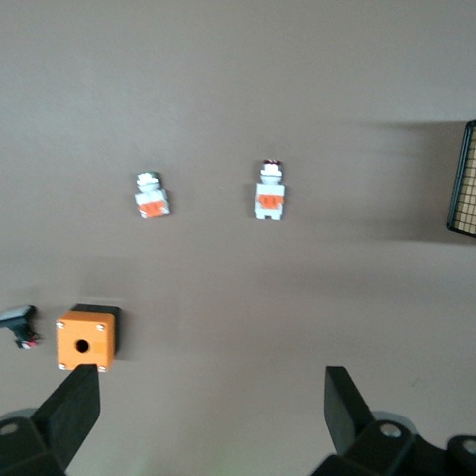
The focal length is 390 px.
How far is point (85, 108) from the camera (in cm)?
54.3
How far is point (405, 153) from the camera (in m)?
0.554
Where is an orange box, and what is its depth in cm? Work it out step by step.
Position in the image: (86, 329)
Edge pixels: (57, 336), (116, 339)
Size in the image = √((116 − 57)² + (339 − 336)²) = 59 px
Physical size ≈ 8.3 cm
Distance from the camera = focal length × physical size / size in the image = 390 × 8.3 / 59 = 54.9 cm
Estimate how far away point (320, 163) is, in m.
0.558
